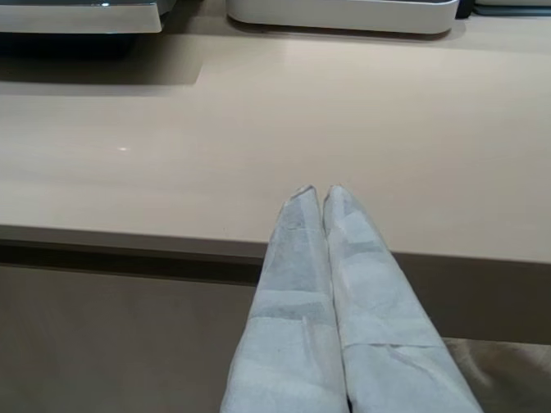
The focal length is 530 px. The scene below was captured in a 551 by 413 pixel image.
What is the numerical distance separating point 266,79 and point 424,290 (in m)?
0.190

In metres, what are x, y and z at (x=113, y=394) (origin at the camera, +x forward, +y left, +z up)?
(0.458, 0.143, -0.166)

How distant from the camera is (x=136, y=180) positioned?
322 mm

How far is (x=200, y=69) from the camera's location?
0.404 metres

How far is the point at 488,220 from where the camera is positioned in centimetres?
30.2

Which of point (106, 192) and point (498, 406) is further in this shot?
point (498, 406)

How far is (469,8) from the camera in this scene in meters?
0.457

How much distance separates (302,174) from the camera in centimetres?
32.8

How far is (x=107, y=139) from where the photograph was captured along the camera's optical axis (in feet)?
1.142

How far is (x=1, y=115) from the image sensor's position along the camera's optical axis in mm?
365

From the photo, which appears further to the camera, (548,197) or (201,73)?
(201,73)

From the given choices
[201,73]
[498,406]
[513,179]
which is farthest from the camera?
[498,406]

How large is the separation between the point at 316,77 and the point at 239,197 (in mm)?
134

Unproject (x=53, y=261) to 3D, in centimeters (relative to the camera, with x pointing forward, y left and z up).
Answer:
(32.0, 13.5, -3.4)

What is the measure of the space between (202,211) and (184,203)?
13mm

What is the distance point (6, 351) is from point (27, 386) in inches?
2.61

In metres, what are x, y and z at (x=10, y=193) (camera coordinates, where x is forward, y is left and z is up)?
(0.314, 0.157, 0.007)

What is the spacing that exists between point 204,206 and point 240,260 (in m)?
0.038

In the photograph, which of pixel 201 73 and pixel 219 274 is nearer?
pixel 219 274

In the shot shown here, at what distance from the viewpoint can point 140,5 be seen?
1.135 feet

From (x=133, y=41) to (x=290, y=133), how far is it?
6.39 inches

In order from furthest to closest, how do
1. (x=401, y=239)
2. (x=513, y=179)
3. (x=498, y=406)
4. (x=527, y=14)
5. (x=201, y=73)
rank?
1. (x=498, y=406)
2. (x=527, y=14)
3. (x=201, y=73)
4. (x=513, y=179)
5. (x=401, y=239)

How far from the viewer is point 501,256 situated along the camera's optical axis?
0.284 metres
